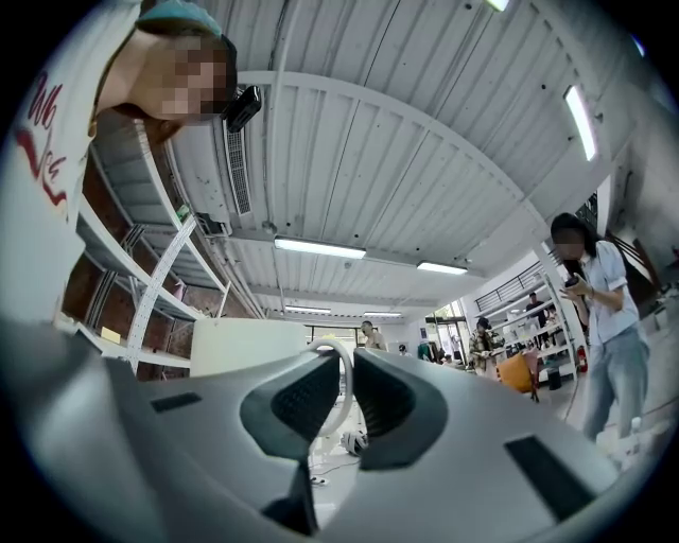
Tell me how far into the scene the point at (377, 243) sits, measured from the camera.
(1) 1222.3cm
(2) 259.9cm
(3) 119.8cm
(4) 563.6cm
2
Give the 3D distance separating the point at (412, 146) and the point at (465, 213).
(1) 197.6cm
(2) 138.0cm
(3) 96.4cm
2
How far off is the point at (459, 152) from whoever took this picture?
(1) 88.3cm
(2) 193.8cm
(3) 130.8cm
3
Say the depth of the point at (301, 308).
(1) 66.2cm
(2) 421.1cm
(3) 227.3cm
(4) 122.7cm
2
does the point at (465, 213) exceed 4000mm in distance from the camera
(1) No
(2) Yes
1
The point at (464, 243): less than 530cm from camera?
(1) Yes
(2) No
1
